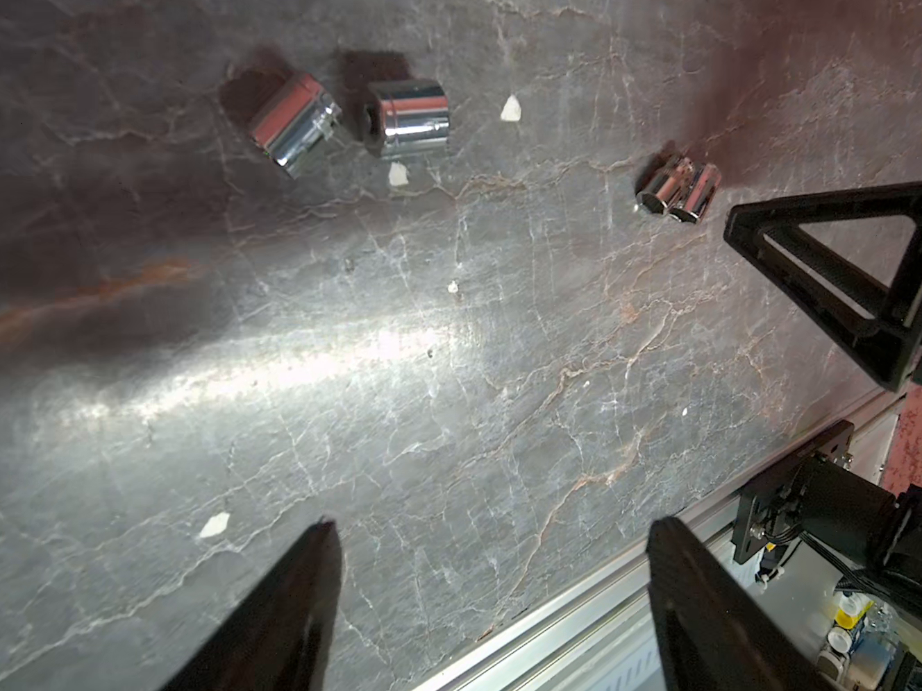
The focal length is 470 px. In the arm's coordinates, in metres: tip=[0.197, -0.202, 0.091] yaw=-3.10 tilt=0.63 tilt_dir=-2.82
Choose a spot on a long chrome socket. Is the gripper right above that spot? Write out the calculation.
Long chrome socket: pixel (673, 178)
Where the gripper would land: (355, 374)
Offset right in the picture ≈ 0.144 m
Offset up in the picture ≈ 0.054 m
Picture right, in the arm's axes = (cos(yaw), sin(yaw)) = (cos(-3.10), sin(-3.10)) = (-0.999, -0.042)
Picture up, in the arm's axes = (-sin(yaw), cos(yaw)) = (0.042, -0.999)
Move = offset right × picture right + offset up × picture up = 0.144 × (-0.999, -0.042) + 0.054 × (0.042, -0.999) = (-0.142, -0.060) m
Target = tip + move = (0.197, -0.202) + (-0.142, -0.060) = (0.055, -0.262) m
Distance to move = √((-0.142)² + (-0.060)²) = 0.154 m
Lined up (within 0.02 m)? 0.154 ≥ 0.02, so no
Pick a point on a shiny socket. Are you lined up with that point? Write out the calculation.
Shiny socket: pixel (298, 117)
Where the gripper would land: (355, 374)
Offset right in the picture ≈ -0.013 m
Offset up in the picture ≈ 0.078 m
Picture right, in the arm's axes = (cos(yaw), sin(yaw)) = (cos(-3.10), sin(-3.10)) = (-0.999, -0.042)
Picture up, in the arm's axes = (-sin(yaw), cos(yaw)) = (0.042, -0.999)
Move = offset right × picture right + offset up × picture up = -0.013 × (-0.999, -0.042) + 0.078 × (0.042, -0.999) = (0.016, -0.077) m
Target = tip + move = (0.197, -0.202) + (0.016, -0.077) = (0.213, -0.279) m
Distance to move = √(0.016² + (-0.077)²) = 0.079 m
Lined up (within 0.02 m)? 0.079 ≥ 0.02, so no
